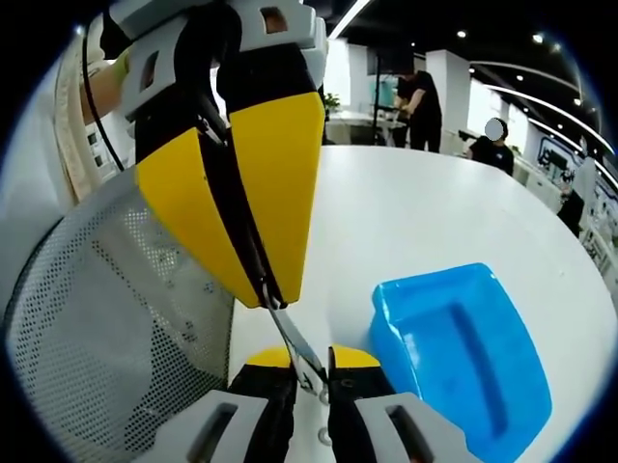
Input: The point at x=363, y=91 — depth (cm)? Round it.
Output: approximately 309 cm
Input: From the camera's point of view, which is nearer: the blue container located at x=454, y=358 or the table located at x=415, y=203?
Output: the blue container
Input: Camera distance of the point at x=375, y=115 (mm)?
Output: approximately 1465 mm
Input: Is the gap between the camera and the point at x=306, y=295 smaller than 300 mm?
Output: yes
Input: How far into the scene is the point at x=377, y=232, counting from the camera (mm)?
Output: approximately 266 mm
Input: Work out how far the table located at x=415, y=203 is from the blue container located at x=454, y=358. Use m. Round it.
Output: approximately 0.28 m
